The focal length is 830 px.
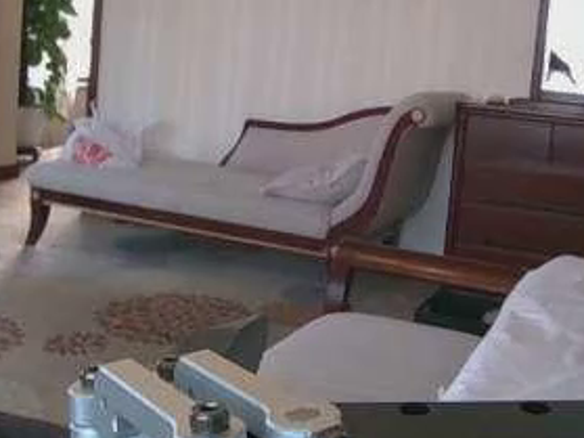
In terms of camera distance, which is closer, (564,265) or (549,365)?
(549,365)

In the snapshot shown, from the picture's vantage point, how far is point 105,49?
4.556 meters

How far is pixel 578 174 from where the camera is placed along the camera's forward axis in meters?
3.175

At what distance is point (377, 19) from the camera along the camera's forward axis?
12.808 ft

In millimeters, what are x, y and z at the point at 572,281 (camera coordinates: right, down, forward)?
(563, 128, 1616)

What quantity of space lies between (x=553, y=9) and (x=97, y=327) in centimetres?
230.4

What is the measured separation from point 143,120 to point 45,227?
81.3 cm

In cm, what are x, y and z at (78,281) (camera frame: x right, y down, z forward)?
(-85.1, 24.6, 354.3)

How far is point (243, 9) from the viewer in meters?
4.190

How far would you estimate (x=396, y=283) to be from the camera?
12.176ft

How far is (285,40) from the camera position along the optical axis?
4.120 metres

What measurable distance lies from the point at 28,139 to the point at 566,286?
4.753m

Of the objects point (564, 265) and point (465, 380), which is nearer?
point (465, 380)

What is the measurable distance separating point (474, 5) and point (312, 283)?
147.2 cm

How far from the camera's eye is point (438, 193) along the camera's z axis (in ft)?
12.640

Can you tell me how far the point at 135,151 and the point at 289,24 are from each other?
973 millimetres

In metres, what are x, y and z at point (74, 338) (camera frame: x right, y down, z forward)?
(-0.720, 0.395, 2.962)

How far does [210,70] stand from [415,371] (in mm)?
2975

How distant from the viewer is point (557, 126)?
318.1 centimetres

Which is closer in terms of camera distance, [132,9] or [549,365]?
[549,365]

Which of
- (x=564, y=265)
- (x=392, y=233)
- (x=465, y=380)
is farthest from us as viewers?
(x=392, y=233)

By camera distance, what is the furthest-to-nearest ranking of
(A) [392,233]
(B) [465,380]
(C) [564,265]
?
(A) [392,233] → (C) [564,265] → (B) [465,380]

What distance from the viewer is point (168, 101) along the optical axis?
175.15 inches
